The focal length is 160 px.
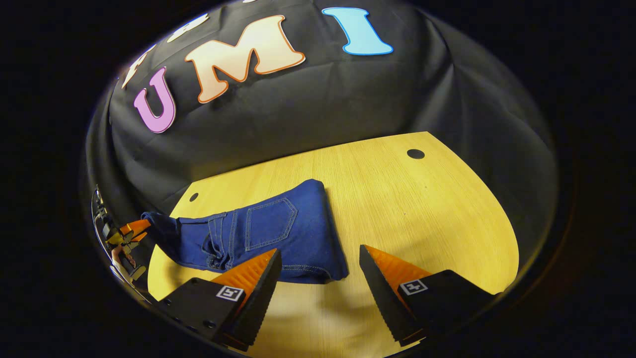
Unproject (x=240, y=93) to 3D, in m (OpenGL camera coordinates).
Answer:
(-0.261, 0.340, -0.409)

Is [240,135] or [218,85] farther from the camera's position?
[240,135]

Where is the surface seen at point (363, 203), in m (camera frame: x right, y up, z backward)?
(0.102, -0.053, -0.350)

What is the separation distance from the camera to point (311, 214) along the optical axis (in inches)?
12.50

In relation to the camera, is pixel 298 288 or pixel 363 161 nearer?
pixel 298 288

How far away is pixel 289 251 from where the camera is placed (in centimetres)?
26.4

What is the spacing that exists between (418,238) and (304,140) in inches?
19.55

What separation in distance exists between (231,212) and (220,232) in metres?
0.070

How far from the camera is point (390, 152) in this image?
47.1 centimetres

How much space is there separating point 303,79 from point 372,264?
21.18 inches

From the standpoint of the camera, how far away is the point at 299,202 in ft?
1.144

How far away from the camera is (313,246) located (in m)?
0.265

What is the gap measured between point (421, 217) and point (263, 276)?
12.26 inches

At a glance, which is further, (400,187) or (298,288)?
(400,187)

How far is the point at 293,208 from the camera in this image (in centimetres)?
34.4

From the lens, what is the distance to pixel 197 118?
43.2cm

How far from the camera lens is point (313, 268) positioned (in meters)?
0.231
